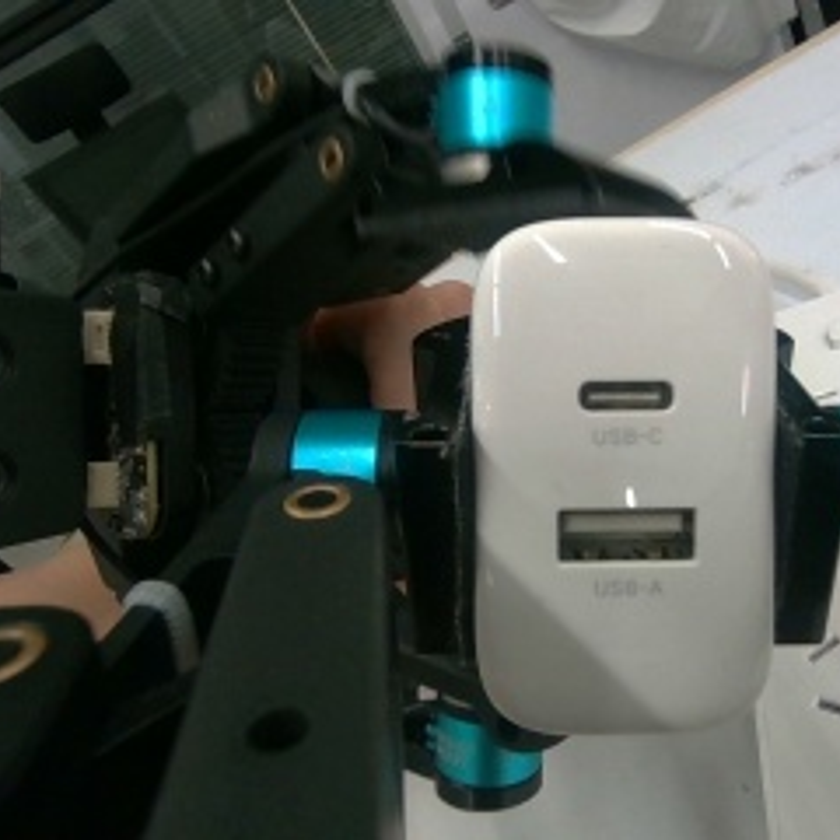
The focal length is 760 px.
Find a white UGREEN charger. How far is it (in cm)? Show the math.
Location: (621, 344)
Opposite edges: (623, 222), (623, 729)
Apparent size = 729 − 222 = 507 px
Actual size ≈ 5.8 cm
Distance = focal length × actual size ÷ apparent size = 760 × 5.8 ÷ 507 = 8.7 cm
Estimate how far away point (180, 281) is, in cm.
13.5
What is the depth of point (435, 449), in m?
0.086
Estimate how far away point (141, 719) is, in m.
0.061
